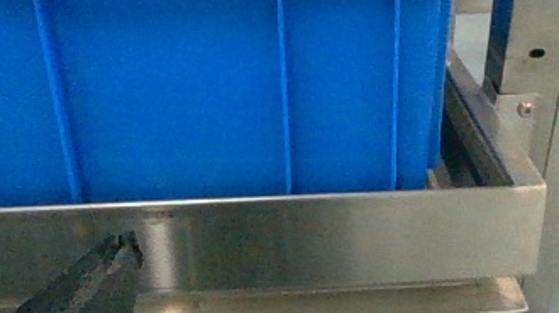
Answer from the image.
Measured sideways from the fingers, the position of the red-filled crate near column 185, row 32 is 10.5 cm to the left.
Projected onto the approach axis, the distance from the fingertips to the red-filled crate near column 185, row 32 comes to 27.3 cm.
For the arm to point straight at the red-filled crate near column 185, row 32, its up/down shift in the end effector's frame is 9.0 cm down.
